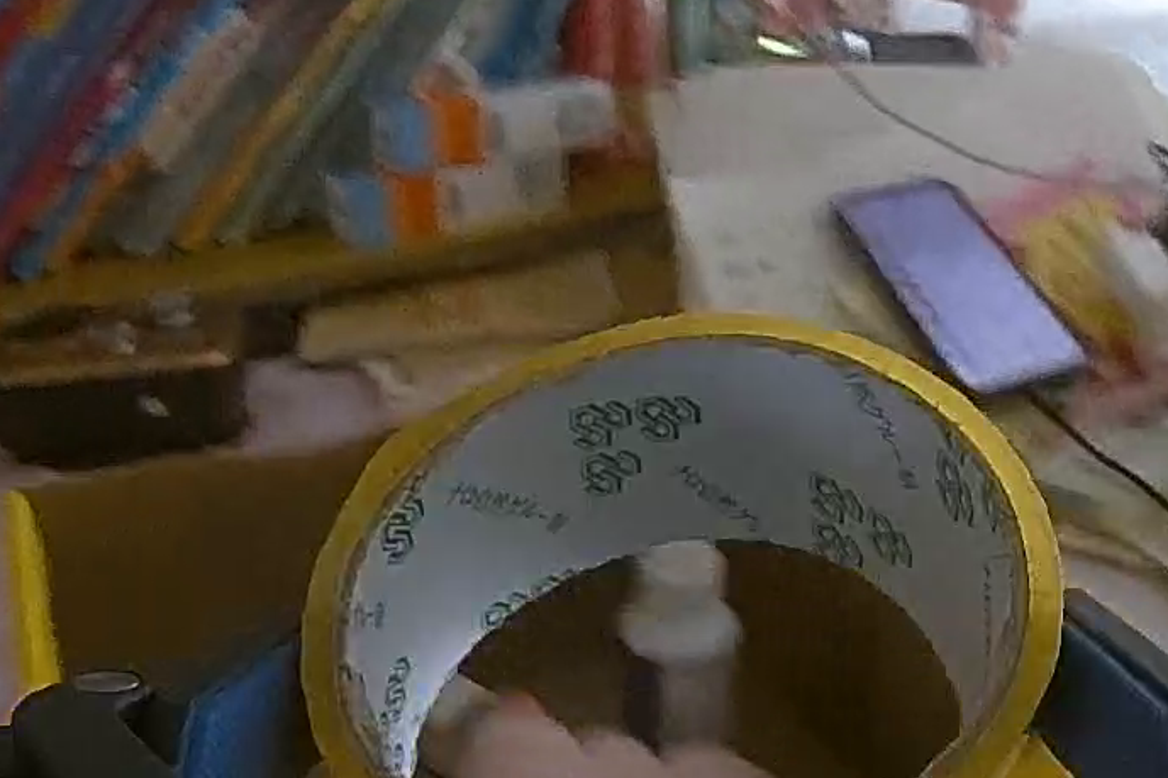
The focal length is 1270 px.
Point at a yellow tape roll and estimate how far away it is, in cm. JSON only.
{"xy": [684, 426], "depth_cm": 16.4}
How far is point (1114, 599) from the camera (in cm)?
48.4
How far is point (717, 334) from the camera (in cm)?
15.9
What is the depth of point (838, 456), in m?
0.16
